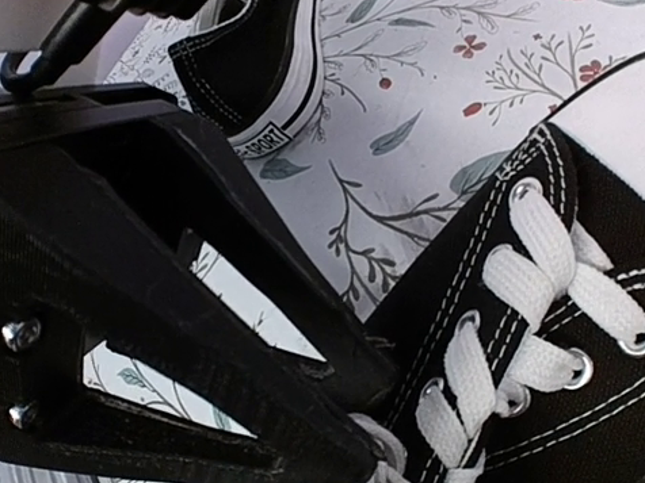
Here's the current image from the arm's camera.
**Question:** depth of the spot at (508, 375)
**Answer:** 8.4 cm from the camera.

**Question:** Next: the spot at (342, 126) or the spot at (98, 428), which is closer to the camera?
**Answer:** The spot at (98, 428) is nearer the lens.

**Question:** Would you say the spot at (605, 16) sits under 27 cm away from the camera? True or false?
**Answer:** True.

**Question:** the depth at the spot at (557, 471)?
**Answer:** Estimated at 8.2 cm.

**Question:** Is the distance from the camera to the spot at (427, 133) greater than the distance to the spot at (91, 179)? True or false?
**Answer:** True.

